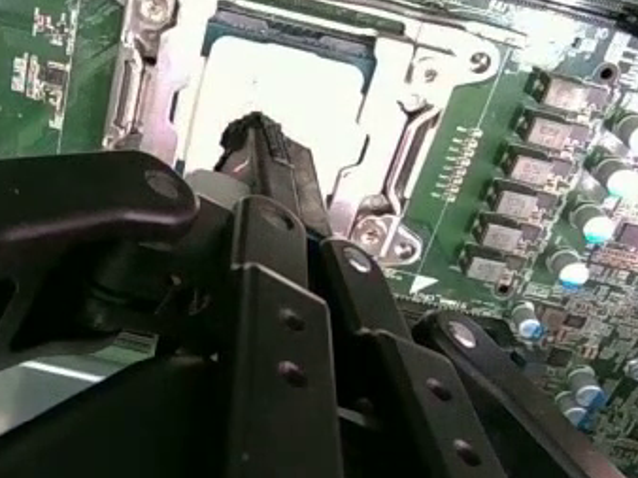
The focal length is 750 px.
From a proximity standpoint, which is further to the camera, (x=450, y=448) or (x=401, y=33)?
(x=401, y=33)

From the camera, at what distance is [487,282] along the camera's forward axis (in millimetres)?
228

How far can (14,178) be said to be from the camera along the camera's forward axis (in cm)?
9.5

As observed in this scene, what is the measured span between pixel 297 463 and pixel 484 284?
6.42 inches

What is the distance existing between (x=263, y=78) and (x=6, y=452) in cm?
13.4

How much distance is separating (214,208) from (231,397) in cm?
5.1

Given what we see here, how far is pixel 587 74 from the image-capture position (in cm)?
20.0

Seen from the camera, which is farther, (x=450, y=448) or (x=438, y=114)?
(x=438, y=114)

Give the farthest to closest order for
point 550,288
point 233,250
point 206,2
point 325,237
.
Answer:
point 550,288 → point 206,2 → point 325,237 → point 233,250

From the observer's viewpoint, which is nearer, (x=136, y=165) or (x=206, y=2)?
(x=136, y=165)

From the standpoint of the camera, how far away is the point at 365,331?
4.32 inches

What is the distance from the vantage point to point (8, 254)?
8.6 cm

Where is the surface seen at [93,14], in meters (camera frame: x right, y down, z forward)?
(-0.057, -0.057, 0.183)

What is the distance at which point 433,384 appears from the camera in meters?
0.10

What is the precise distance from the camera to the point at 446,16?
0.617 feet

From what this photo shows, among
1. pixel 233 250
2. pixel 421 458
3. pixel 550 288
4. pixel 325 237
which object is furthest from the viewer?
pixel 550 288

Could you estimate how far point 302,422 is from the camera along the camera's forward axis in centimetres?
7.9

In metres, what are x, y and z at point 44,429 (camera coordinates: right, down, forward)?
(-0.027, 0.019, 0.071)

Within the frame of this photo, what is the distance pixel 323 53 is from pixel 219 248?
85 mm

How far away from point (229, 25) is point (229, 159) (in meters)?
0.04

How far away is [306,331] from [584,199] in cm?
14.3

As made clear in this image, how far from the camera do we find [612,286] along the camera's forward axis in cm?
23.1

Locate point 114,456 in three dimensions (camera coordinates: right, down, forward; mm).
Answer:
(-20, 22, 73)
